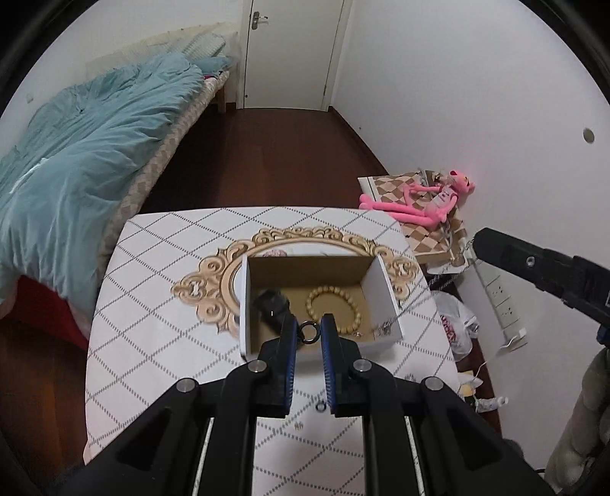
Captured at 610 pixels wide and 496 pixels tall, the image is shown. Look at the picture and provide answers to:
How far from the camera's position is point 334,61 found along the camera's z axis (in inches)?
64.44

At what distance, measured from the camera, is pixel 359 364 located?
0.244ft

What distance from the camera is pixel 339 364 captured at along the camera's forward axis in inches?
3.12

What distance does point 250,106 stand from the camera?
1.931m

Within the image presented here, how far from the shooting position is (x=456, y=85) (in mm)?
631

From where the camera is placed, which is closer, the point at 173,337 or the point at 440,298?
the point at 173,337

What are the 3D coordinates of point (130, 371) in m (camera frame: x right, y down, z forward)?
(-0.239, 0.152, 0.221)

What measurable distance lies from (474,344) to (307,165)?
131.5 centimetres

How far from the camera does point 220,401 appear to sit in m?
0.058

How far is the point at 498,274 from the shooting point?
2.082 feet

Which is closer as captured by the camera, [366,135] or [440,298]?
[440,298]

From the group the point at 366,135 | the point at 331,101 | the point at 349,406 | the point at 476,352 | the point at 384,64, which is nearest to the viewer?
the point at 349,406

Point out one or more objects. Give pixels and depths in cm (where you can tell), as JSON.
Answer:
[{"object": "small black ring", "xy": [321, 407]}, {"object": "open white cardboard box", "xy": [383, 284], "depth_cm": 29.2}, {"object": "bed", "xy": [76, 153]}, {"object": "small dark ring", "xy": [309, 332]}, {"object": "pink plush toy", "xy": [427, 206], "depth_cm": 83.2}, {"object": "white table", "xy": [153, 305], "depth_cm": 28.5}]

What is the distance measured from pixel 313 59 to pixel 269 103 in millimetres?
650

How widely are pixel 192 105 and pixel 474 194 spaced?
126.4 cm

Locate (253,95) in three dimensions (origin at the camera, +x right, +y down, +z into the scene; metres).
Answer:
(-0.522, -1.599, 1.843)

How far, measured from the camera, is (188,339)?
0.888 feet

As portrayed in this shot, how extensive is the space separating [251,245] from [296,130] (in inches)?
65.90
